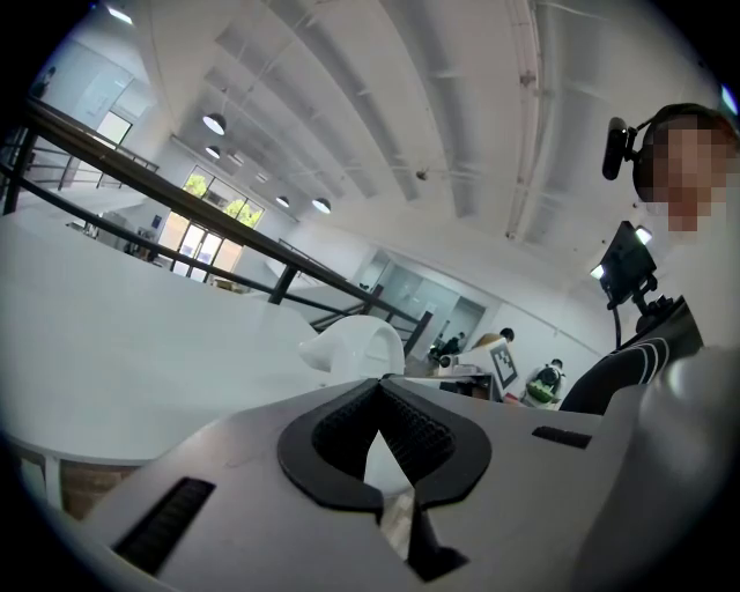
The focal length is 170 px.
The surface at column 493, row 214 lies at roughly 3.2 m from the camera.
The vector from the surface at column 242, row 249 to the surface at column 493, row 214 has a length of 8.1 m.
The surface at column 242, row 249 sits 5.8 m from the camera.
